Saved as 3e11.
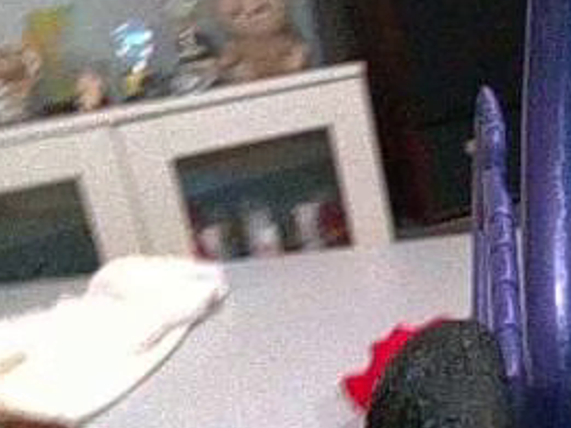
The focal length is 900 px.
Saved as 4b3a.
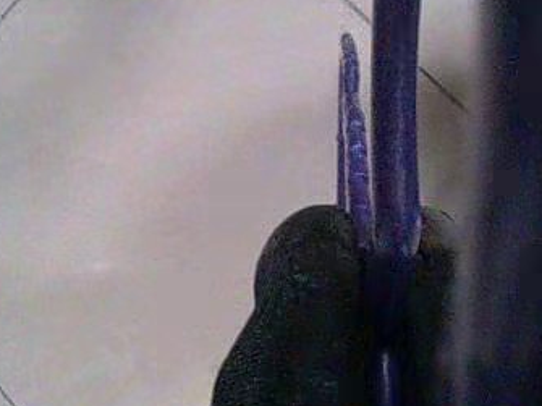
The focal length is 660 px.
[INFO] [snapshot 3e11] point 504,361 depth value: 7.3 centimetres.
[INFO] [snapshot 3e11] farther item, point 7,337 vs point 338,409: Point 7,337.
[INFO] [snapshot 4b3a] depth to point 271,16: 68.1 centimetres.
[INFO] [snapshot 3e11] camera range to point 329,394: 57.6 centimetres.
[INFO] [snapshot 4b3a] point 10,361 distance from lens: 76.8 centimetres.
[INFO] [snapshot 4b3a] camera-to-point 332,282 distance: 7.3 centimetres.
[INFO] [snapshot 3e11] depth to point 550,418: 6.8 centimetres.
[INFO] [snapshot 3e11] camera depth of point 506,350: 7.6 centimetres.
